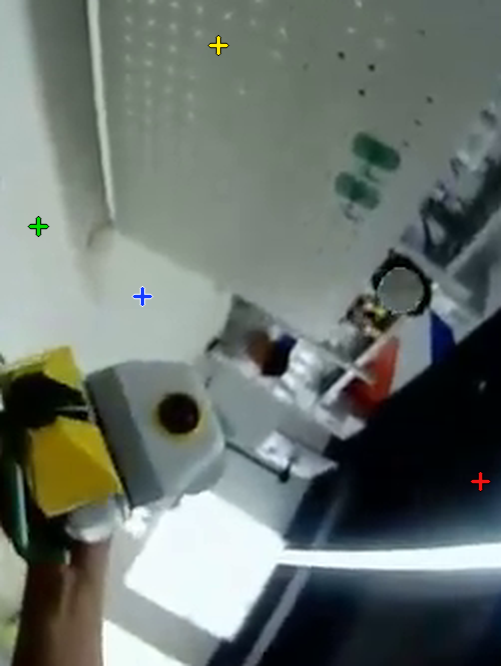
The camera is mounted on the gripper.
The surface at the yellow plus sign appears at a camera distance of 32 centimeters.
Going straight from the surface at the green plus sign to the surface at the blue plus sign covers 47 centimeters.
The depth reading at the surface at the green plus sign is 46 centimeters.
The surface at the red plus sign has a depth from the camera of 268 centimeters.
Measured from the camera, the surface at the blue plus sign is 93 centimeters away.
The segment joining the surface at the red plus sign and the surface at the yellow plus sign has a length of 321 centimeters.
